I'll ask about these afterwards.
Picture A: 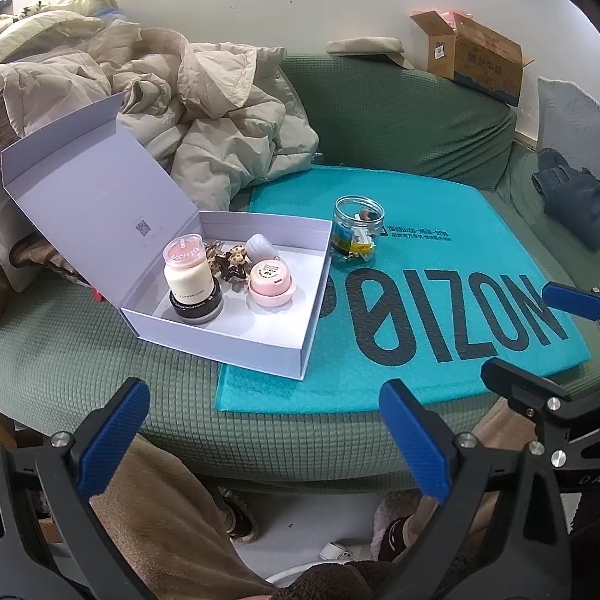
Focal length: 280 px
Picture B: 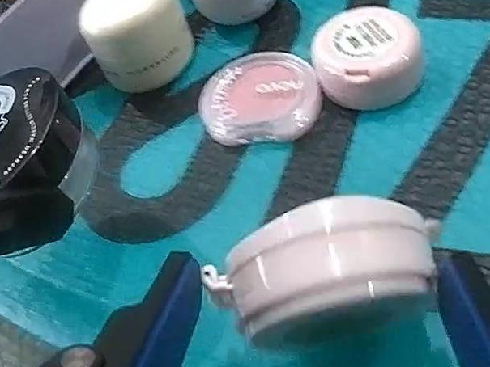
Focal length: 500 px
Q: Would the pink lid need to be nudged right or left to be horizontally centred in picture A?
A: right
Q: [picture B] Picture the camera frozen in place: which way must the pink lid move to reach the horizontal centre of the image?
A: left
